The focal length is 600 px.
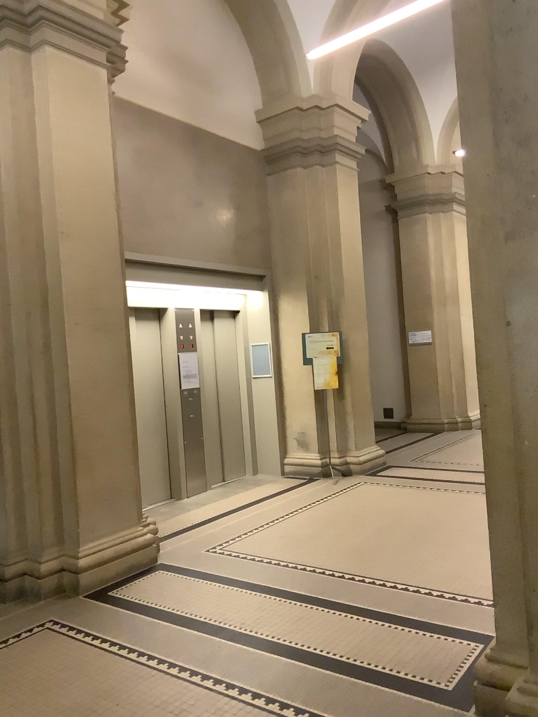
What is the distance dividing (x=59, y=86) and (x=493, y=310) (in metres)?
3.59

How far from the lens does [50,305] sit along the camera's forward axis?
427 centimetres

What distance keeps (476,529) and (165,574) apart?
245 centimetres

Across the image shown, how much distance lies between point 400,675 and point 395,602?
80 centimetres

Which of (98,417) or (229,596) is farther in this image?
(98,417)

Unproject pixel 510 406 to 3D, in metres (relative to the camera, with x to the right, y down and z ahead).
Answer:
(0.98, 0.22, 2.41)

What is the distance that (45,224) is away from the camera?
4262 millimetres

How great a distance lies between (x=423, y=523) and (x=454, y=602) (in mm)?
1482

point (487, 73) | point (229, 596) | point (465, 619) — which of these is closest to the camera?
point (487, 73)

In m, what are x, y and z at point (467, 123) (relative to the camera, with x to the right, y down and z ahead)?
(0.82, -0.93, 2.44)

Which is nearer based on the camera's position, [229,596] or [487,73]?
[487,73]

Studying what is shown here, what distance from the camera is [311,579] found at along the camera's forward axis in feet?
13.3

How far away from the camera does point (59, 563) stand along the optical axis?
4.19 metres

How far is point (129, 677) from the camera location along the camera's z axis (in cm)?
297

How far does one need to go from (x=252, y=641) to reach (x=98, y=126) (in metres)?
3.88

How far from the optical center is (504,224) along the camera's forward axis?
7.52 ft

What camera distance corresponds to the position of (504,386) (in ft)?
7.95

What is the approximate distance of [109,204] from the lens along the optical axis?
4734mm

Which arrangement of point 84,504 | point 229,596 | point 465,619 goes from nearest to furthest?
point 465,619, point 229,596, point 84,504

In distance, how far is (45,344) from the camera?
14.2 feet

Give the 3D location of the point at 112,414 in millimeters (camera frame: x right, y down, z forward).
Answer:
(-1195, 490, 4582)

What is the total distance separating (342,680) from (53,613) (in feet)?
6.57
